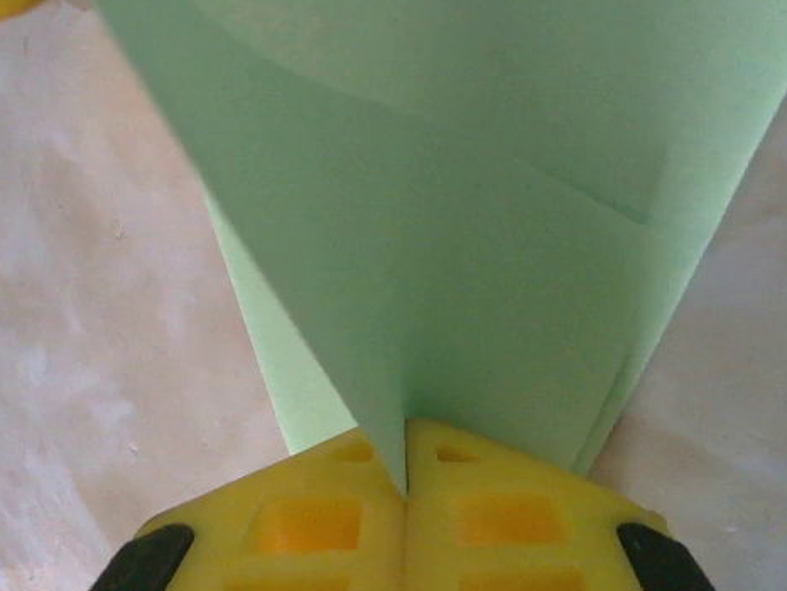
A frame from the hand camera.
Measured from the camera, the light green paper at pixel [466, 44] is 0.079m away.
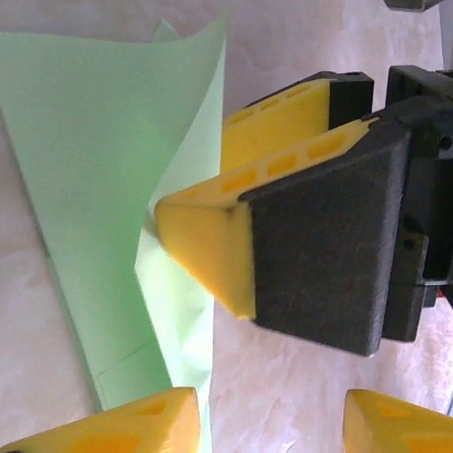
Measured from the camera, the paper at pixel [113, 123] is 0.143m away.
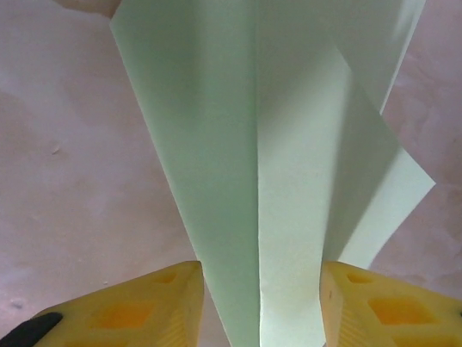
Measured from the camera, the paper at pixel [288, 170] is 0.114m away.
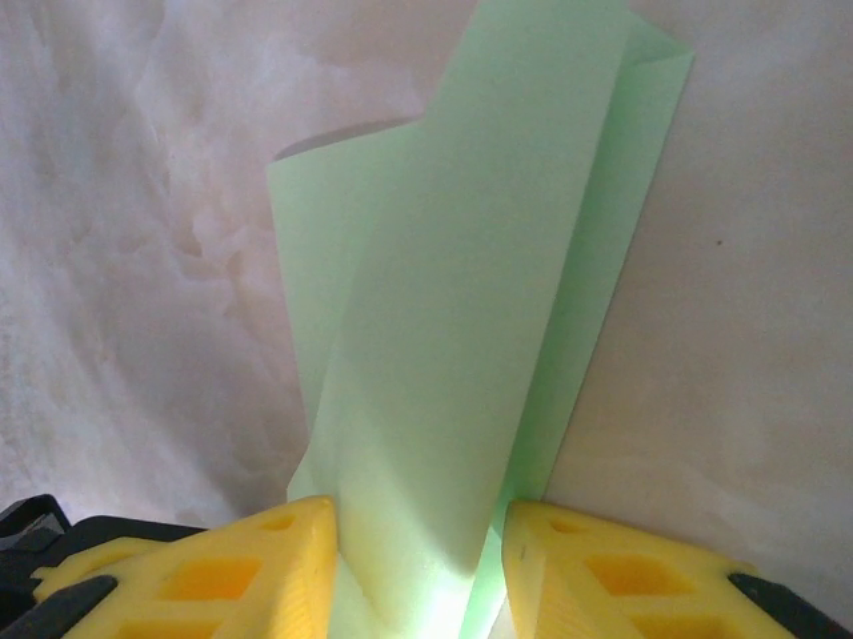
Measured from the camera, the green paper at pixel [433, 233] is 0.085m away.
